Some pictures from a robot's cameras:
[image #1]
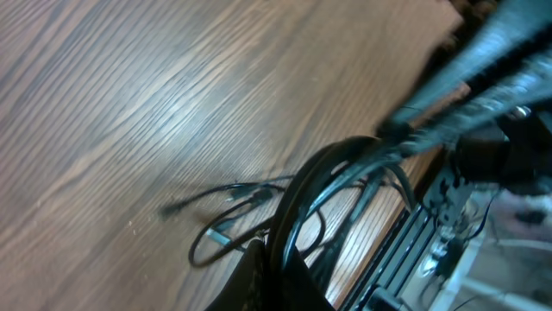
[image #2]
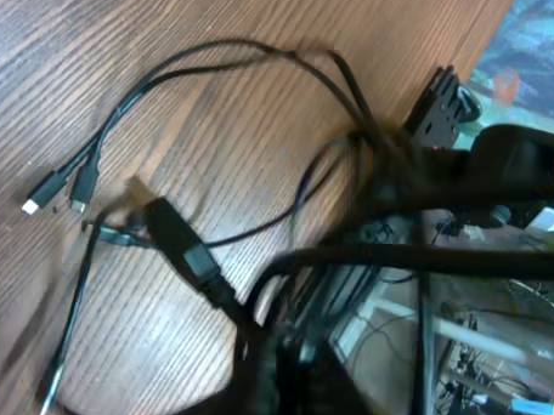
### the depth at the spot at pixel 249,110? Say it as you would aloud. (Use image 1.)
Thirty-five centimetres.

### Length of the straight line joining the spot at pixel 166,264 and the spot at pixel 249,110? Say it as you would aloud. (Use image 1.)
Twenty-one centimetres.

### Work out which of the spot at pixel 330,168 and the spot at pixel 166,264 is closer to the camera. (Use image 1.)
The spot at pixel 330,168.

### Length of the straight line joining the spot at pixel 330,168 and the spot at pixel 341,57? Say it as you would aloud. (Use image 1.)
Thirty-four centimetres.

